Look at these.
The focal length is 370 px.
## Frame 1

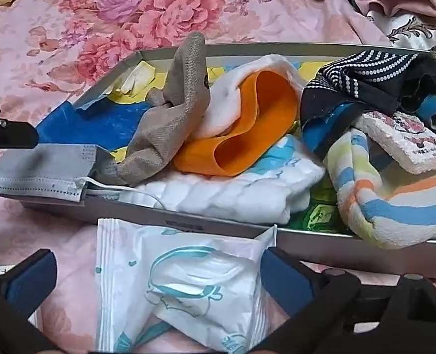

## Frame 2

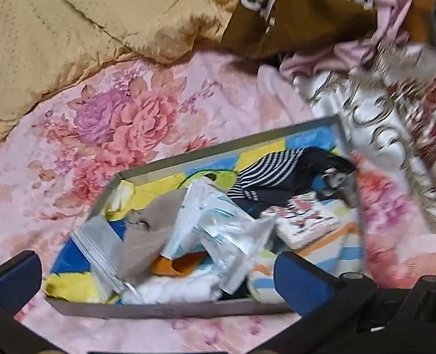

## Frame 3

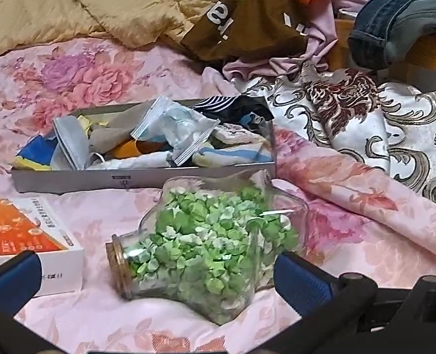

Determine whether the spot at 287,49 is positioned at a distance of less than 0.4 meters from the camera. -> No.
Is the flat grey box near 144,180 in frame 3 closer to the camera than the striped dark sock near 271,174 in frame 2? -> No.
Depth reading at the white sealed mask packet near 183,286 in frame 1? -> Around 0.149 meters.
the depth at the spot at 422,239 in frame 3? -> Around 0.258 meters.
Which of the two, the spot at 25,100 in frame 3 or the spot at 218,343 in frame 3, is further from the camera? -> The spot at 25,100 in frame 3.
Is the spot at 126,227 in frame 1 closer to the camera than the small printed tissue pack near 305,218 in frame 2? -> Yes.
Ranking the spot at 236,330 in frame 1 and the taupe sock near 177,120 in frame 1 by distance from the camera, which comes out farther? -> The taupe sock near 177,120 in frame 1.
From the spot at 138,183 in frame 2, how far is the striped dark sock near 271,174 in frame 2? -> Around 0.285 meters.
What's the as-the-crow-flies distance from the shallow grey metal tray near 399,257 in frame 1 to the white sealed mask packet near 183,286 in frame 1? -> Around 0.107 meters.
